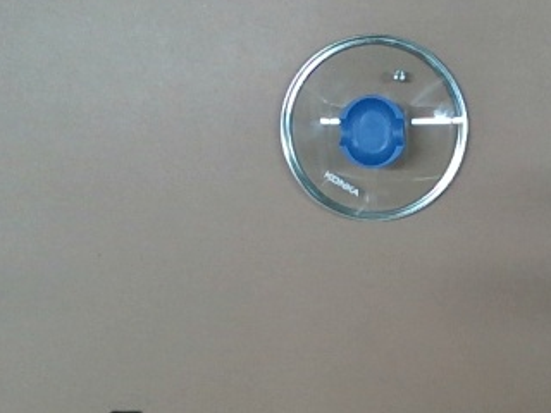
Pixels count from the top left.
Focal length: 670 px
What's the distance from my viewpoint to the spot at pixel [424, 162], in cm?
61.4 centimeters.
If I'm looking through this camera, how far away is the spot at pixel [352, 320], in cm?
64.8 centimeters.
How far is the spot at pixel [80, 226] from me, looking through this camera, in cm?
68.0 centimeters.
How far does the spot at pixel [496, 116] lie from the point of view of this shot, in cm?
59.8 centimeters.
